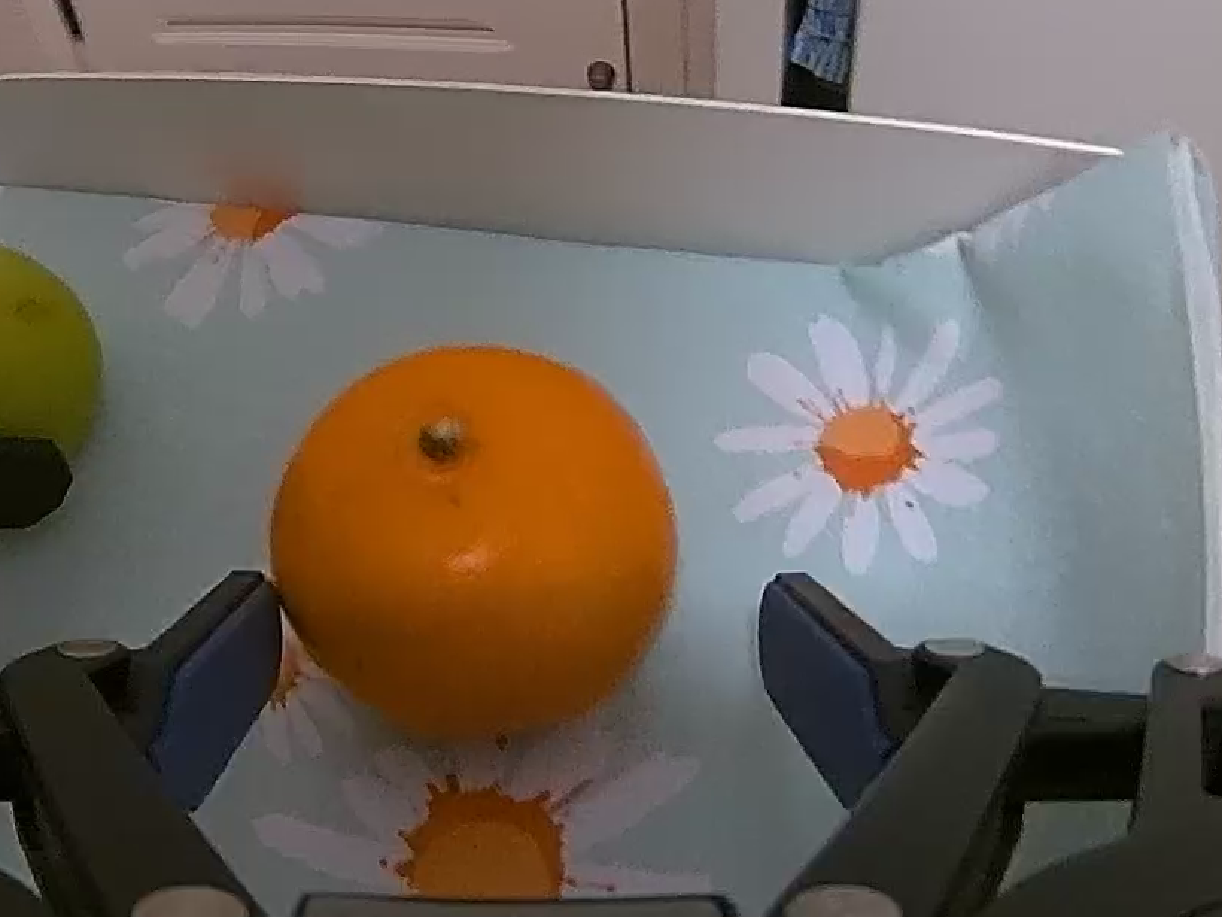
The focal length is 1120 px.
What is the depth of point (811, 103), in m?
0.294
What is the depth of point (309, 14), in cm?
129.7
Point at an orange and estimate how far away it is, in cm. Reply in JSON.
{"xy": [474, 539], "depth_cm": 14.2}
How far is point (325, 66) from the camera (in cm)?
135.4
